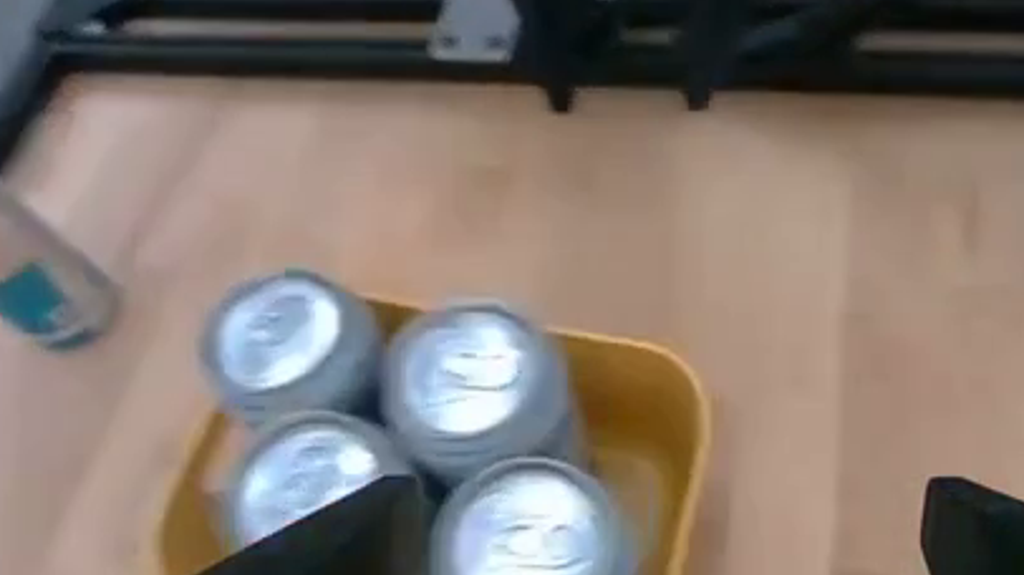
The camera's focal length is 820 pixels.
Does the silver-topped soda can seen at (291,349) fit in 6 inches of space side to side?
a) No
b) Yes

b) Yes

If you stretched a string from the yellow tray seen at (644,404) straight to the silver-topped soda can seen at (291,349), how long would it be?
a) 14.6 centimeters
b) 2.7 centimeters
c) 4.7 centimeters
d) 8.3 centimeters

a) 14.6 centimeters

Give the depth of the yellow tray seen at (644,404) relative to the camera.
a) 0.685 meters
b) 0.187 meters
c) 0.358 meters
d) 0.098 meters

c) 0.358 meters

